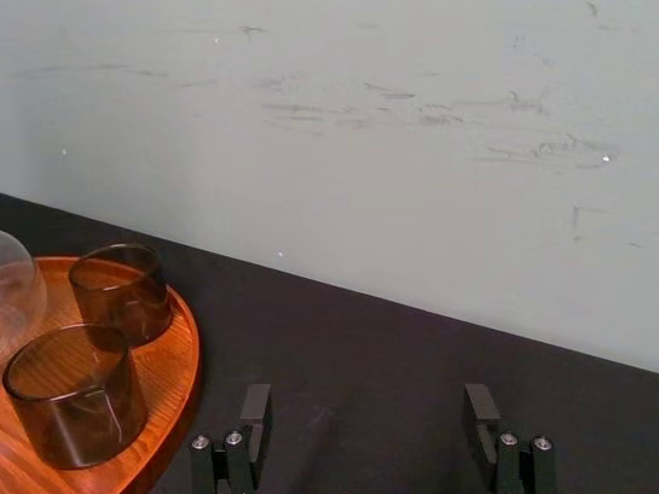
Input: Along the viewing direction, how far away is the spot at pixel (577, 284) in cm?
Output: 36.3
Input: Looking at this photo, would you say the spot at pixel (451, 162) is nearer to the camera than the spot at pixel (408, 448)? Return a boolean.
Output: False
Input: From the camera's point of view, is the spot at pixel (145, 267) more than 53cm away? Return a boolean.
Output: False
